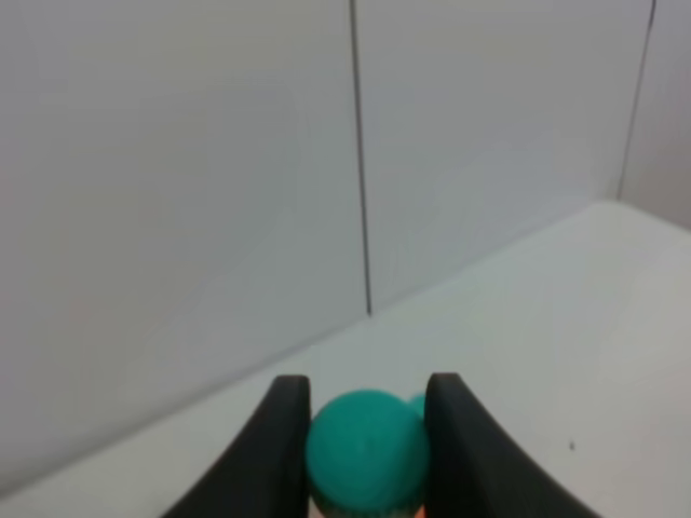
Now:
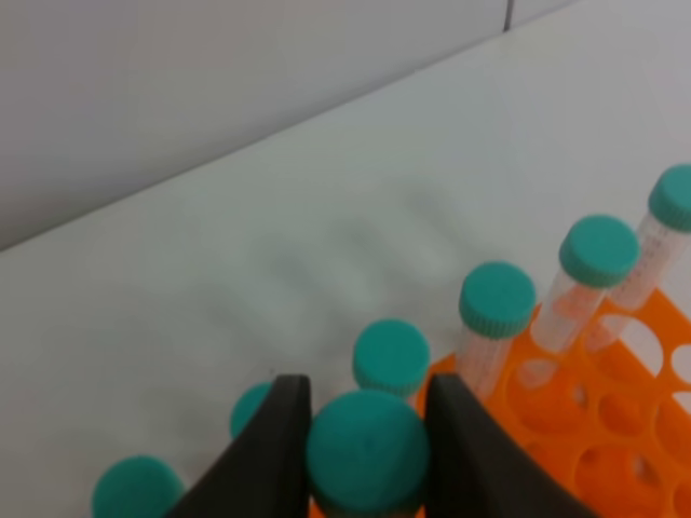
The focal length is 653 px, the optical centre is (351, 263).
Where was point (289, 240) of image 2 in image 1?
[215, 454]
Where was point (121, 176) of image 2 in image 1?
[95, 421]
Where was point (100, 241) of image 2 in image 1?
[79, 469]
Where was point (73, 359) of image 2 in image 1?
out of view
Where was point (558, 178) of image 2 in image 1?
hidden
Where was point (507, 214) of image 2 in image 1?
hidden
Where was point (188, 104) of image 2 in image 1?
[145, 367]
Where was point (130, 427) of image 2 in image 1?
out of view
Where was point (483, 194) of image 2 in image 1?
hidden
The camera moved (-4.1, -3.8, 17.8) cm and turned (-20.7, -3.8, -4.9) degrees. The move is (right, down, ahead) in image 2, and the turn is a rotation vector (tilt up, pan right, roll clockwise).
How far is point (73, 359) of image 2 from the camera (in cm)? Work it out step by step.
Match in image 1: out of view, so can't triangulate
Depth ≈ 31.6 cm
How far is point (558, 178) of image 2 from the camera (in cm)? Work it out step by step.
Match in image 1: hidden, so can't triangulate
Depth ≈ 37.2 cm
